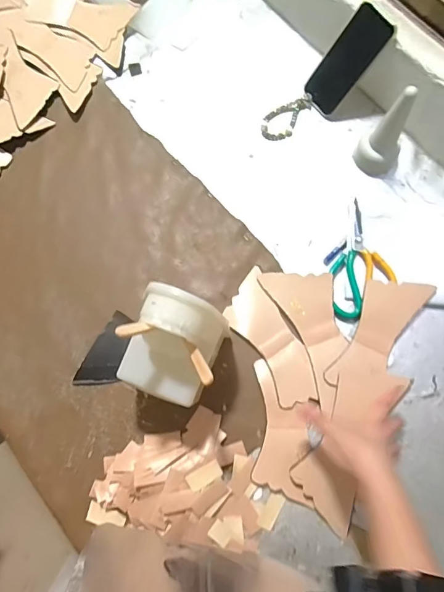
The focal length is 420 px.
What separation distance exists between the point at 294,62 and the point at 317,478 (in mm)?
682

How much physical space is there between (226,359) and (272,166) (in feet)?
1.089

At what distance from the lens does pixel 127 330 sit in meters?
0.424

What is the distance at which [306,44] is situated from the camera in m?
0.742

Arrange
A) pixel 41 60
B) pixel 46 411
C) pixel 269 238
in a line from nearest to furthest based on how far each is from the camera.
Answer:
pixel 46 411 < pixel 269 238 < pixel 41 60

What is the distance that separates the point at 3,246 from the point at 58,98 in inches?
11.00

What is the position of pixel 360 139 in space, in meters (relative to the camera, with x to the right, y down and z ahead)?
(0.227, -0.257, 0.686)

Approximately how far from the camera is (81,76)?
0.737 meters

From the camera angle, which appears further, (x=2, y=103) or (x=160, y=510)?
(x=2, y=103)

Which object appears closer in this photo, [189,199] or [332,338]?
[332,338]

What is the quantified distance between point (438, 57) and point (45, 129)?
2.075ft

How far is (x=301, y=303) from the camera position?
62.3 cm

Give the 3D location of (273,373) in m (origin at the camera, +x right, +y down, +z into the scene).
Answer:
(0.075, 0.112, 0.607)

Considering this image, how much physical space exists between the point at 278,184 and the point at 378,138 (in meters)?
0.164

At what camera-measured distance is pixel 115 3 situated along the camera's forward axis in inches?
30.75

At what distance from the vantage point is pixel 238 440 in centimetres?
58.7

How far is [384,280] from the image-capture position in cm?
62.6

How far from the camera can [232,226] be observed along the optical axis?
26.60 inches

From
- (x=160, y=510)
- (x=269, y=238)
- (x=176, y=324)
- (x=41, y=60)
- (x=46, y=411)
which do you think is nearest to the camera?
(x=176, y=324)

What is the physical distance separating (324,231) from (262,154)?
0.557 feet

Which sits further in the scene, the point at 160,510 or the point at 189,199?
the point at 189,199

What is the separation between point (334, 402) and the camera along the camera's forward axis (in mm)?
584

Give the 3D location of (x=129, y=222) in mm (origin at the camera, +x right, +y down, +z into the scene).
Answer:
(-150, -120, 679)
